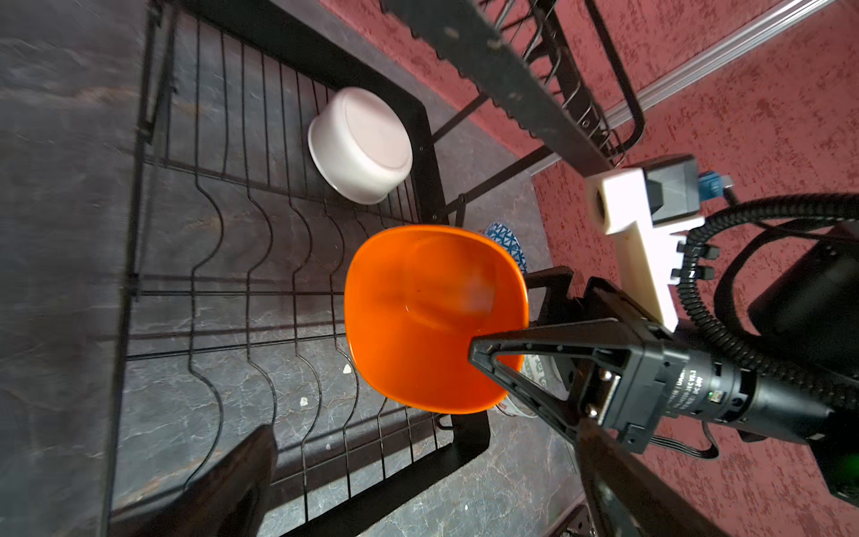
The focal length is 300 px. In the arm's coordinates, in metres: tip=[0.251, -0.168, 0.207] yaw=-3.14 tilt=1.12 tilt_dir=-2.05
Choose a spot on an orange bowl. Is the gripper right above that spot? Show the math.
Orange bowl: pixel (434, 282)
Spot straight below the gripper: (235, 435)
Offset right in the picture: about 0.068 m
Offset up in the picture: about 0.090 m
Picture right, in the arm's axes = (cos(yaw), sin(yaw)) = (cos(-3.14), sin(-3.14)) = (-1.000, -0.002)
Picture up, in the arm's axes = (-sin(yaw), cos(yaw)) = (0.002, -1.000)
Move = offset right * picture right + offset up * picture up = 0.068 * (-1.000, -0.002) + 0.090 * (0.002, -1.000) = (-0.068, -0.090) m
Target = tip + move = (0.251, -0.168) + (-0.068, -0.090) = (0.183, -0.258) m
Distance to move = sqrt((-0.068)^2 + (-0.090)^2) = 0.113 m
Lined up (within 0.02 m)? 0.113 >= 0.02, so no
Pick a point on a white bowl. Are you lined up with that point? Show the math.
White bowl: pixel (359, 144)
Spot straight below the gripper: (235, 435)
Offset right in the picture: about 0.029 m
Offset up in the picture: about 0.233 m
Picture right, in the arm's axes = (cos(yaw), sin(yaw)) = (cos(-3.14), sin(-3.14)) = (-1.000, -0.002)
Picture up, in the arm's axes = (-sin(yaw), cos(yaw)) = (0.002, -1.000)
Move = offset right * picture right + offset up * picture up = 0.029 * (-1.000, -0.002) + 0.233 * (0.002, -1.000) = (-0.029, -0.233) m
Target = tip + move = (0.251, -0.168) + (-0.029, -0.233) = (0.222, -0.401) m
Distance to move = sqrt((-0.029)^2 + (-0.233)^2) = 0.235 m
Lined up (within 0.02 m)? 0.235 >= 0.02, so no
